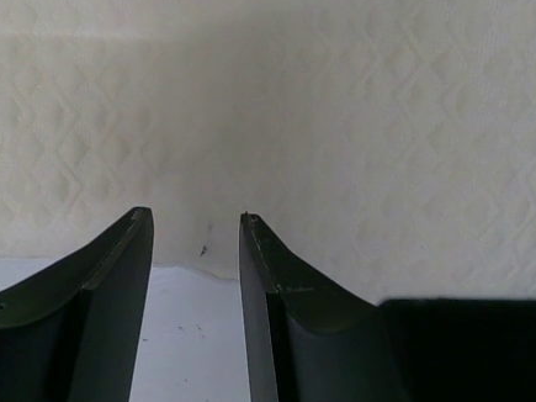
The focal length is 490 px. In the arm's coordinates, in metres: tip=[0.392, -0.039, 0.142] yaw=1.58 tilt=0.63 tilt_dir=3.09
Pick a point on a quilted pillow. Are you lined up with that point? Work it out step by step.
Quilted pillow: at (353, 56)
Going straight down, the gripper lands at: (192, 186)
Offset right in the picture ≈ 0.057 m
Offset up in the picture ≈ 0.048 m
Picture right, in the arm's axes = (cos(yaw), sin(yaw)) = (cos(1.58), sin(1.58)) = (-0.009, 1.000)
Picture up, in the arm's axes = (-sin(yaw), cos(yaw)) = (-1.000, -0.009)
Move = offset right * picture right + offset up * picture up = 0.057 * (-0.009, 1.000) + 0.048 * (-1.000, -0.009) = (-0.049, 0.057) m
New position = tip + move = (0.392, -0.039) + (-0.049, 0.057) = (0.343, 0.018) m
Length of the move = sqrt((-0.049)^2 + 0.057^2) = 0.075 m
Lined up (within 0.02 m)? 0.075 >= 0.02, so no
